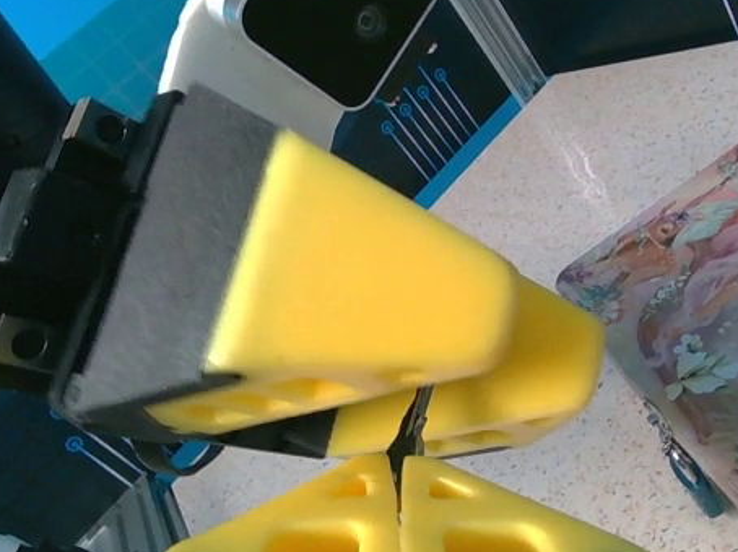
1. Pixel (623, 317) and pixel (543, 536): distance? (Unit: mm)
278mm
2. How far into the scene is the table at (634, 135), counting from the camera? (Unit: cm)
60.9cm
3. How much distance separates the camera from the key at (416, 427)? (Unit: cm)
11.5cm
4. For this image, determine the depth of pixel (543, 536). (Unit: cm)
6.9cm
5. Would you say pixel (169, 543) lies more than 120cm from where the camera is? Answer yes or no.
No
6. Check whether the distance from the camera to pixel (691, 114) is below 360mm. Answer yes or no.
No
